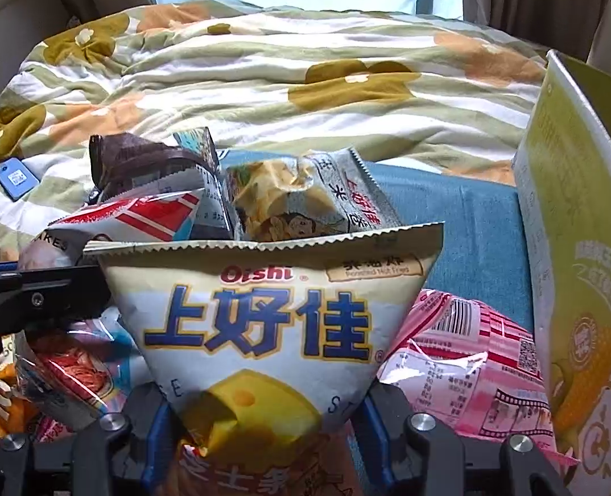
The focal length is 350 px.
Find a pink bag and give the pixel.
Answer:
[474, 362]

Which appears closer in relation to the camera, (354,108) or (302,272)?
(302,272)

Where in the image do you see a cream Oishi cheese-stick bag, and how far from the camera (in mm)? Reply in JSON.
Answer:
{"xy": [269, 328], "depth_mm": 82}

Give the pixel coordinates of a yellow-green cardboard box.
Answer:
(594, 311)

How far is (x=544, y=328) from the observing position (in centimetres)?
17.1

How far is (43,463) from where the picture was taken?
0.05 m

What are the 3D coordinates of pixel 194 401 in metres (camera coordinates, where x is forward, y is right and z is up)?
(0.074, -0.026, -0.036)

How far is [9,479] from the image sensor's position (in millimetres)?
41

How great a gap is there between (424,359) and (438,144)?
1.493 feet

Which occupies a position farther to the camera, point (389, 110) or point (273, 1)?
point (273, 1)

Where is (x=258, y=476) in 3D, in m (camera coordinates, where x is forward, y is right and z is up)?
(0.075, -0.011, -0.058)

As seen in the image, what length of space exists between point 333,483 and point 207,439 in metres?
0.04

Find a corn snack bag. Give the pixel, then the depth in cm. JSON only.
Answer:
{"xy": [304, 203], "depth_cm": 17.8}

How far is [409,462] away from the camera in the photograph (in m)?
0.07

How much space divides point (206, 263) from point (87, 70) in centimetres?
99.0

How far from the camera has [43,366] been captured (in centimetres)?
8.8

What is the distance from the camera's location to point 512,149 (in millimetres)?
507

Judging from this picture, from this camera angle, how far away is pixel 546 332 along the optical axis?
6.59 inches

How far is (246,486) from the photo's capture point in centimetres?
7.6

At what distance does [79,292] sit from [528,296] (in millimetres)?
253

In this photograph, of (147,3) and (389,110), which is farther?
(147,3)

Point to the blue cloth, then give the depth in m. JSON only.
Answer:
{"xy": [463, 220], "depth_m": 0.241}
